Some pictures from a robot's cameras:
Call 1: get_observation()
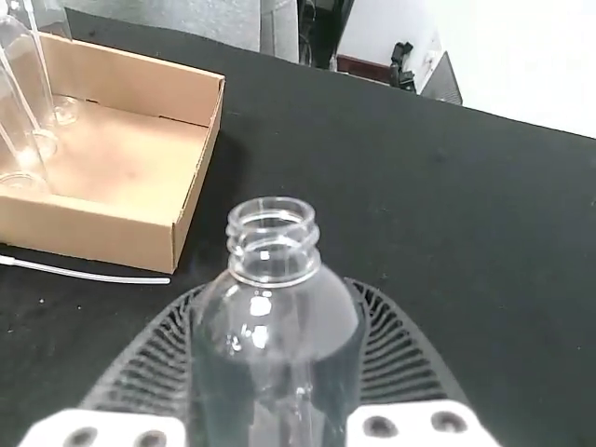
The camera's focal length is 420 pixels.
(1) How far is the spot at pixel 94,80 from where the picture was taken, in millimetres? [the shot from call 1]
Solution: about 331 millimetres
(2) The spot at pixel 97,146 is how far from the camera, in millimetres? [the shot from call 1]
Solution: about 323 millimetres
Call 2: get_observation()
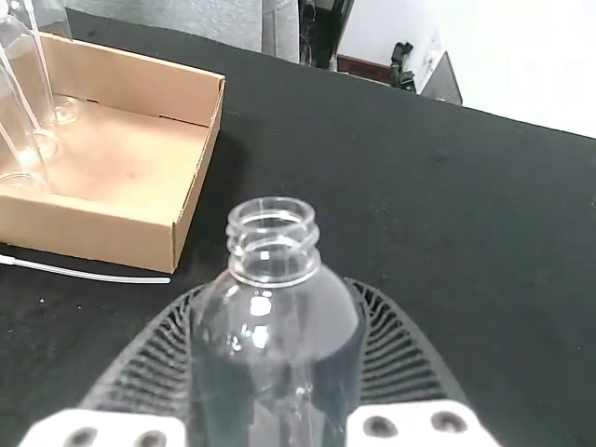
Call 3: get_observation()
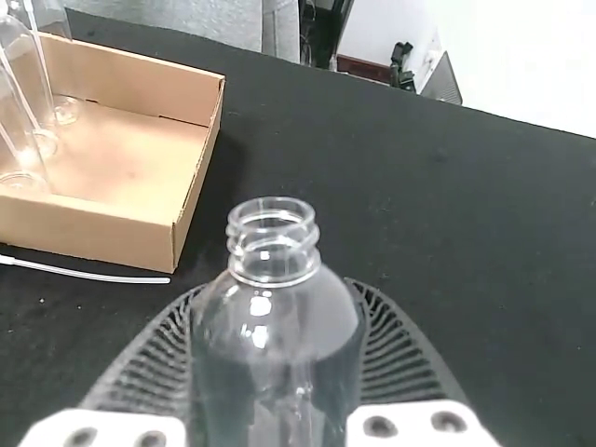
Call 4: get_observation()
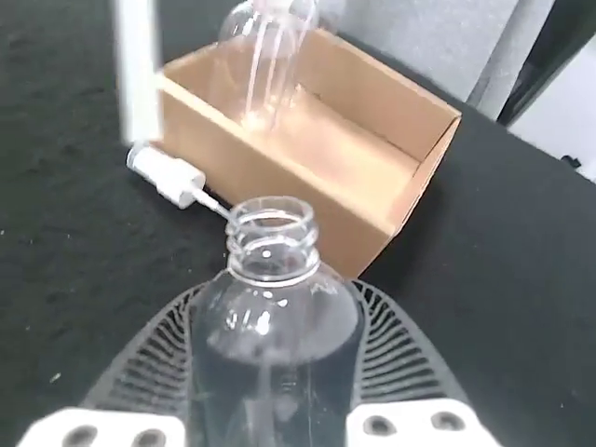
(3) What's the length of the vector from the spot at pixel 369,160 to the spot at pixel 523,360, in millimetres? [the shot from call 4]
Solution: about 167 millimetres
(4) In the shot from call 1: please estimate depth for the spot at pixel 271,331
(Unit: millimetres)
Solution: about 118 millimetres
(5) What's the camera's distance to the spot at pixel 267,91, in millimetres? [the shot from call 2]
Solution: about 390 millimetres
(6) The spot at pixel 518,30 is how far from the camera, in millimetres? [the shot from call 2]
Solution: about 894 millimetres
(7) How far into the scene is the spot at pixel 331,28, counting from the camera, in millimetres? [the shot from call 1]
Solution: about 1417 millimetres
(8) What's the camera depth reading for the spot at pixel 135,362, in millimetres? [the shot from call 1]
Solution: about 109 millimetres
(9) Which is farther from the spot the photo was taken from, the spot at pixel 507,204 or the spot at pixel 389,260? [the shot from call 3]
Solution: the spot at pixel 507,204
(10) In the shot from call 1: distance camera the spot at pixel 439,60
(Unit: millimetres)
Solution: about 1083 millimetres
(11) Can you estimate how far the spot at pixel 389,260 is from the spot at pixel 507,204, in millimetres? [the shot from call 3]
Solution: about 129 millimetres
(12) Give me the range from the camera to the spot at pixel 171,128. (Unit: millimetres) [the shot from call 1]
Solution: about 348 millimetres
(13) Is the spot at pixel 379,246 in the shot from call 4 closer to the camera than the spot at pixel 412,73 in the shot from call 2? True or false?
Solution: true
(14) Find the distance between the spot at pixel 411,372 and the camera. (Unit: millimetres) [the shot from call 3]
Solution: about 108 millimetres
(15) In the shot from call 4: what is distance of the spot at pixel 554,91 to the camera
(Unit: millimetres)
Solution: about 1382 millimetres
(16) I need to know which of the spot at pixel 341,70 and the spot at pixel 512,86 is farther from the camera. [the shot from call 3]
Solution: the spot at pixel 341,70
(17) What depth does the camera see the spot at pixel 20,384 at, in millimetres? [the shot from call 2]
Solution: about 216 millimetres
